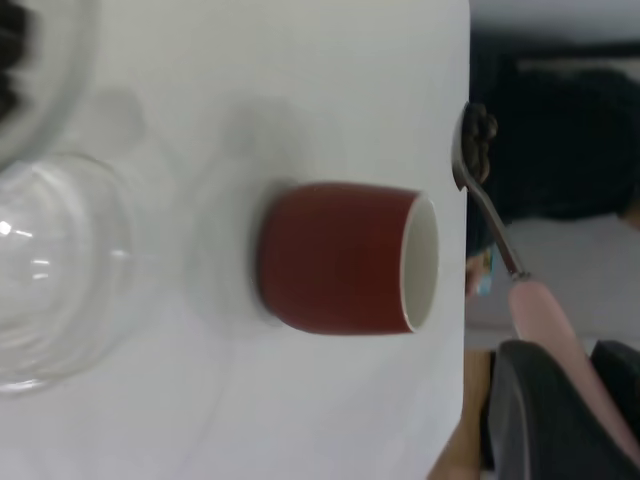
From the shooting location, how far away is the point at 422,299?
37.2 cm

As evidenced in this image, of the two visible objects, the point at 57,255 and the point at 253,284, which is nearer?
the point at 57,255

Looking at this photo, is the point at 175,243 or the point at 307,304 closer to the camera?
the point at 175,243

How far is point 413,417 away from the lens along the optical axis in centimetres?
68.4

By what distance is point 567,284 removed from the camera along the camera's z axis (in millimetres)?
1609

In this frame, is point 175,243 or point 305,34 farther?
point 305,34

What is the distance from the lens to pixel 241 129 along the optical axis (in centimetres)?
34.0

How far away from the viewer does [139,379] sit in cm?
27.4

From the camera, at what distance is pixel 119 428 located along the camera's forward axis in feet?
0.866

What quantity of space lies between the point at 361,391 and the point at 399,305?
23.2cm

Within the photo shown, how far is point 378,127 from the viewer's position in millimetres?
541

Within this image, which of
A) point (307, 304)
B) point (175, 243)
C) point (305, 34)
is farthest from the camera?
point (305, 34)

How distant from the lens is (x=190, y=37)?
29.7 centimetres

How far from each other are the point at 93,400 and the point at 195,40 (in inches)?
6.81

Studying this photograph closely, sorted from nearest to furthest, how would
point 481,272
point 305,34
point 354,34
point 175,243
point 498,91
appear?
point 175,243 < point 305,34 < point 354,34 < point 498,91 < point 481,272

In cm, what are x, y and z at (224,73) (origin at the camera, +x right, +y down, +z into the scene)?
(-5.4, -9.1, 32.3)

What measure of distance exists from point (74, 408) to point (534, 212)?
1329mm

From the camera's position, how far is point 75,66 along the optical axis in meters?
0.235

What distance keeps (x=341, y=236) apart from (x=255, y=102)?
0.314 feet

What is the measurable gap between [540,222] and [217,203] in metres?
1.417

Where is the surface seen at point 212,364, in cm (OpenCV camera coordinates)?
(-6.0, 6.2, 32.4)

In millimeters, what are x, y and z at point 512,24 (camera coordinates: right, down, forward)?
(321, -387, 1071)

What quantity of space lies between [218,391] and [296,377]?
0.300 ft
